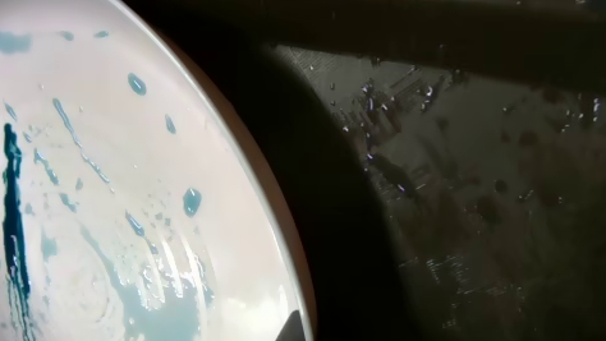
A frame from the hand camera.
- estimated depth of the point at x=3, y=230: 147 millimeters
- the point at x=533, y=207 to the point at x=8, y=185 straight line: 156 millimeters
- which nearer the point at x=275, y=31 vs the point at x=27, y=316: the point at x=275, y=31
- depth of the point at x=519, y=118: 73 millimeters
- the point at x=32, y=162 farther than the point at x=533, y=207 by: 58 millimeters
